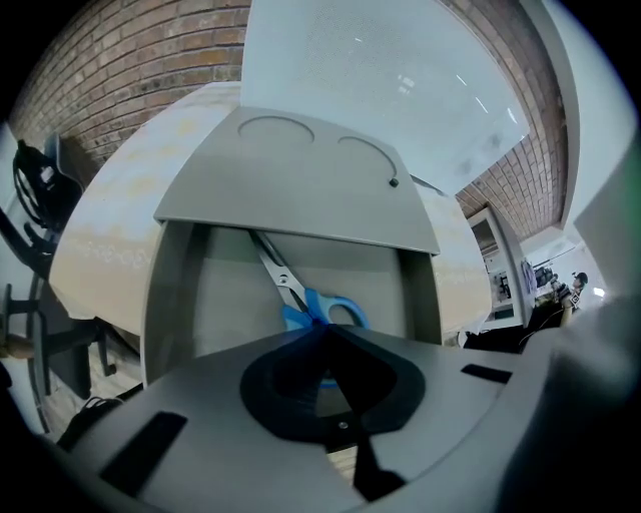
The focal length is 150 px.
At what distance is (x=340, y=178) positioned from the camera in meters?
0.128

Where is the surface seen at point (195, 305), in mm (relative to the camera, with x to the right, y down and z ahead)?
(-102, 41, 97)

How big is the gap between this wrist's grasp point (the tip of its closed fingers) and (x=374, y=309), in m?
0.055

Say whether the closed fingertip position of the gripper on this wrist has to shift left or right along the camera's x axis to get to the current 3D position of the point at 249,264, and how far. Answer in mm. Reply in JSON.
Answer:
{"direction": "left", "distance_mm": 71}

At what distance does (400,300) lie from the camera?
0.156 m

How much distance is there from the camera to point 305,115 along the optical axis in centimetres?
16.4

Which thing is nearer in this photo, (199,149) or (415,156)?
(199,149)

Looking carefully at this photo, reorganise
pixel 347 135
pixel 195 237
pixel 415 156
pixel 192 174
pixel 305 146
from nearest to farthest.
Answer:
1. pixel 192 174
2. pixel 195 237
3. pixel 305 146
4. pixel 347 135
5. pixel 415 156

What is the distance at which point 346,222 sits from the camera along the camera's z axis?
0.110 meters

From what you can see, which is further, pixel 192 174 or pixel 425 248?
pixel 425 248

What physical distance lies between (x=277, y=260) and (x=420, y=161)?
29.7 cm

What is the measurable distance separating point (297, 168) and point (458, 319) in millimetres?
306

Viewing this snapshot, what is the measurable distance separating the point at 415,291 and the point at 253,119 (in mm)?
272

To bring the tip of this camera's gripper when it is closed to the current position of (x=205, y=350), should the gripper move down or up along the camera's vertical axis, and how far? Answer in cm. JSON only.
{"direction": "down", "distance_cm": 2.2}

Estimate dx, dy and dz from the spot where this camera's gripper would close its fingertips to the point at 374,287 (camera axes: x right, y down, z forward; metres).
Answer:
(0.045, -0.018, 0.042)

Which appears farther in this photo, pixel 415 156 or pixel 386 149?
pixel 415 156

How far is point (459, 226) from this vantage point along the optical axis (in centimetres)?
28.5

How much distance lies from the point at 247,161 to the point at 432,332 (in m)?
0.235

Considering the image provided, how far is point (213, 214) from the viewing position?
3.27 inches

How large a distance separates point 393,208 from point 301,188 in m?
0.086

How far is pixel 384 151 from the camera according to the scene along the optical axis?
18.1 centimetres

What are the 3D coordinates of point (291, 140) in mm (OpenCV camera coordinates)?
(-33, -116, 133)

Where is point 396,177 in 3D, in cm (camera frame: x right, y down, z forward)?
(8.6, -9.1, 15.9)

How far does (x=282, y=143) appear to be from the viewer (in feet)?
0.418

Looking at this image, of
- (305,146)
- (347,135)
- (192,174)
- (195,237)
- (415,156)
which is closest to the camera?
(192,174)

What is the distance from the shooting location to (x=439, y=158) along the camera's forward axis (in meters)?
0.212

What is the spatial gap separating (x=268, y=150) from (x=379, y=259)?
158 mm
